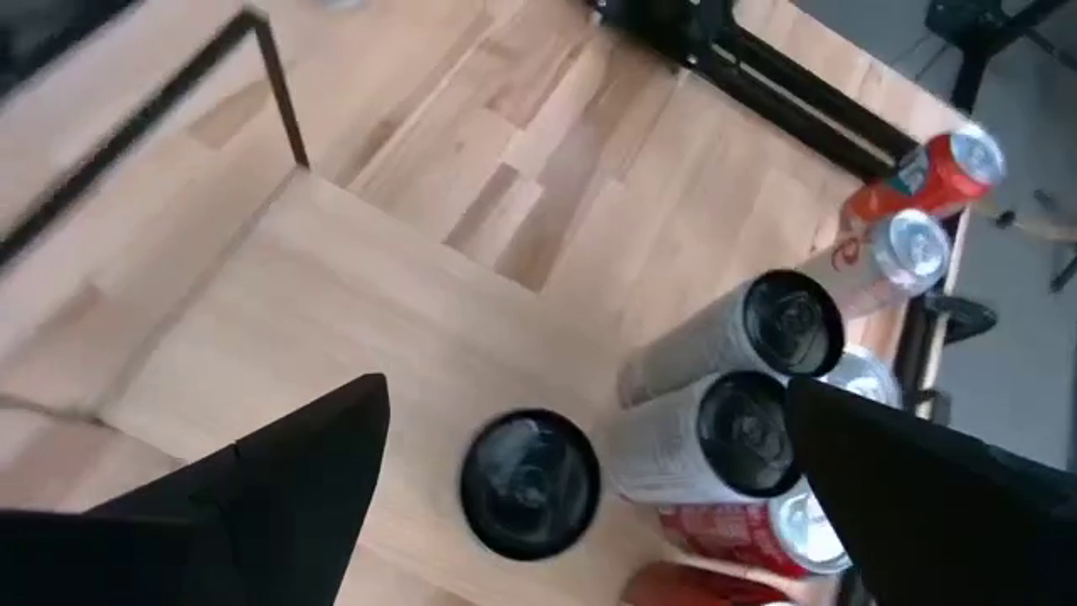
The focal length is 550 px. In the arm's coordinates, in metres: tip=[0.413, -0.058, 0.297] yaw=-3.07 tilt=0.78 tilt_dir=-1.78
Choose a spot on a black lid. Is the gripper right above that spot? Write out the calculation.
Black lid: pixel (529, 478)
Where the gripper would land: (456, 481)
Offset right in the image ≈ 0.046 m
Offset up in the image ≈ 0.003 m
Image right, in the arm's axes = (cos(yaw), sin(yaw)) = (cos(-3.07), sin(-3.07)) = (-0.997, -0.072)
Image up, in the arm's axes = (-sin(yaw), cos(yaw)) = (0.072, -0.997)
Move = offset right × image right + offset up × image up = 0.046 × (-0.997, -0.072) + 0.003 × (0.072, -0.997) = (-0.046, -0.006) m
Goal = tip + move = (0.413, -0.058) + (-0.046, -0.006) = (0.367, -0.064) m
Length of the move = √((-0.046)² + (-0.006)²) = 0.046 m
Lined up (within 0.02 m)? 0.046 ≥ 0.02, so no
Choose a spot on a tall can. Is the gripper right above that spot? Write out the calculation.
Tall can: pixel (768, 329)
Where the gripper would land: (456, 481)
Offset right in the image ≈ 0.122 m
Offset up in the image ≈ 0.060 m
Image right, in the arm's axes = (cos(yaw), sin(yaw)) = (cos(-3.07), sin(-3.07)) = (-0.997, -0.072)
Image up, in the arm's axes = (-sin(yaw), cos(yaw)) = (0.072, -0.997)
Move = offset right × image right + offset up × image up = 0.122 × (-0.997, -0.072) + 0.060 × (0.072, -0.997) = (-0.117, -0.069) m
Goal = tip + move = (0.413, -0.058) + (-0.117, -0.069) = (0.296, -0.127) m
Length of the move = √((-0.117)² + (-0.069)²) = 0.136 m
Lined up (within 0.02 m)? 0.136 ≥ 0.02, so no
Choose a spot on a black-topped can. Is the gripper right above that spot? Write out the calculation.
Black-topped can: pixel (697, 446)
Where the gripper would land: (456, 481)
Offset right in the image ≈ 0.081 m
Offset up in the image ≈ 0.006 m
Image right, in the arm's axes = (cos(yaw), sin(yaw)) = (cos(-3.07), sin(-3.07)) = (-0.997, -0.072)
Image up, in the arm's axes = (-sin(yaw), cos(yaw)) = (0.072, -0.997)
Move = offset right × image right + offset up × image up = 0.081 × (-0.997, -0.072) + 0.006 × (0.072, -0.997) = (-0.080, -0.012) m
Goal = tip + move = (0.413, -0.058) + (-0.080, -0.012) = (0.333, -0.070) m
Length of the move = √((-0.080)² + (-0.012)²) = 0.081 m
Lined up (within 0.02 m)? 0.081 ≥ 0.02, so no
